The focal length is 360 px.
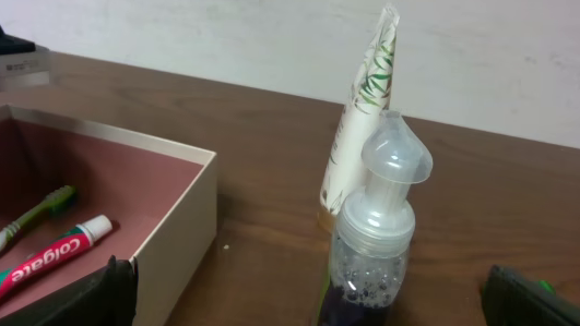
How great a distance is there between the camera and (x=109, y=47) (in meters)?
0.607

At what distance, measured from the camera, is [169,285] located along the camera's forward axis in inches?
9.59

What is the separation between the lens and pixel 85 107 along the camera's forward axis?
492mm

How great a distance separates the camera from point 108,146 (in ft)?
0.973

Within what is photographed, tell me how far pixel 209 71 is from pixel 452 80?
0.390 metres

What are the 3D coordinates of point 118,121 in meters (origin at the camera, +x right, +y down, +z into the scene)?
(-0.223, -0.054, 0.472)

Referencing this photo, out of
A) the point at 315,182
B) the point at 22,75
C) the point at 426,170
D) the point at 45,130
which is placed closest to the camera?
the point at 426,170

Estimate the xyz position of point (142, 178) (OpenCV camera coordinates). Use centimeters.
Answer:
(-12.5, 1.3, 30.7)

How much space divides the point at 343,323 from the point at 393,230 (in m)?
0.062

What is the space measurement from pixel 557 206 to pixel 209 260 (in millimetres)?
421

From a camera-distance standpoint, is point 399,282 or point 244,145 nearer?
point 399,282

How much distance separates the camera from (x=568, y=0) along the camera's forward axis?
441 mm

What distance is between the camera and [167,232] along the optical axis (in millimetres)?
219

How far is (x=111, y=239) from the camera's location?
12.13 inches

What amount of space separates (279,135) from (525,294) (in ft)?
1.390

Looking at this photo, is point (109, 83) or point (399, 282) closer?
point (399, 282)

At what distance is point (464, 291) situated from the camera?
0.303 meters

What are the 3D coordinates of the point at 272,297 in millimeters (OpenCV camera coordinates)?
(-13, 107, 283)

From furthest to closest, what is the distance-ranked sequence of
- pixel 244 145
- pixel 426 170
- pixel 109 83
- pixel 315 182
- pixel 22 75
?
pixel 109 83
pixel 244 145
pixel 315 182
pixel 22 75
pixel 426 170

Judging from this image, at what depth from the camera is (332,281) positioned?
0.623 ft

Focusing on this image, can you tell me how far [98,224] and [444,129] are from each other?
1.632 feet

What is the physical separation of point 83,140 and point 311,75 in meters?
0.359

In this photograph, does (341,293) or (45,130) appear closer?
(341,293)
